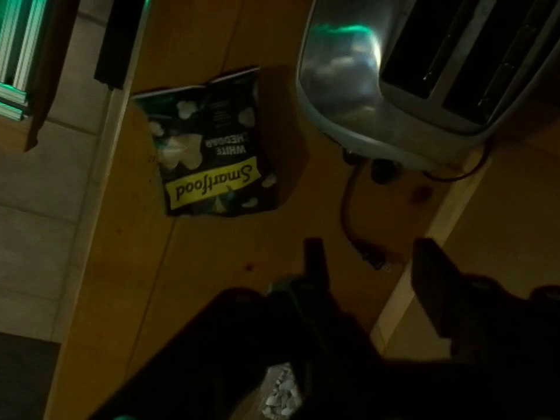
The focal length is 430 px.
Prompt: Could you tell me how far apart the point at x=104, y=70 and the point at x=197, y=302 really are? Tell me briefly.
Response: About 83.3 cm.

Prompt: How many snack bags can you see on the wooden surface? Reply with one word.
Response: One

Prompt: What's the distance to the point at x=270, y=114 from the camera position? Tell me briefly.
Response: 46.7 cm or so.

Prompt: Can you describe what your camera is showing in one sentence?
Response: In dim light, a dark bag of Smartfood white cheddar popcorn lies on a wooden surface beside a silver toaster with its cord and plug, with my dark gripper in the foreground.

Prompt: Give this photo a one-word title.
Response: Countertop

